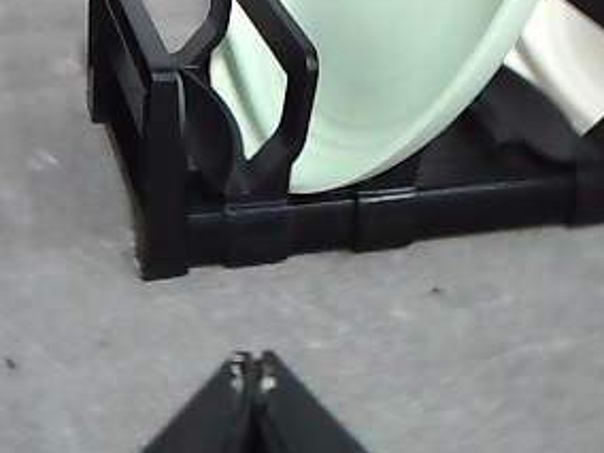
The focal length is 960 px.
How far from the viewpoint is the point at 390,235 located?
35.8cm

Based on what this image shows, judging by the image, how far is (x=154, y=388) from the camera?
0.29m

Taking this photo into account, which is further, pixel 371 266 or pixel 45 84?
pixel 45 84

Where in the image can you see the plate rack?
[196, 135]

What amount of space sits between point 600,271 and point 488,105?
0.320 feet

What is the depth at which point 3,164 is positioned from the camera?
0.37m

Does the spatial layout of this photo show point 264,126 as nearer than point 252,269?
No

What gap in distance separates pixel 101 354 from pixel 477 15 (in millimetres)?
157

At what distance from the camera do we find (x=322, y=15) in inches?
15.19

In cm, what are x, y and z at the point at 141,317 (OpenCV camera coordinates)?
(-5.2, 3.0, 31.3)

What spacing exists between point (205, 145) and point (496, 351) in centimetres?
12.9

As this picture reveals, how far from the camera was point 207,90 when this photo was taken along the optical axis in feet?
1.25

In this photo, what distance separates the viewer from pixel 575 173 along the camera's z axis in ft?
1.24

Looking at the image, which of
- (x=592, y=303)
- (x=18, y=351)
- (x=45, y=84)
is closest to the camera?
(x=18, y=351)

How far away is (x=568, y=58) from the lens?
1.379 ft

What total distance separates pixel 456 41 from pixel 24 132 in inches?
7.23

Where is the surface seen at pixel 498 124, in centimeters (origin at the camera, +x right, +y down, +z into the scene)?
(8.4, -4.4, 41.7)

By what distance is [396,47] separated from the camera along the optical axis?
341 millimetres
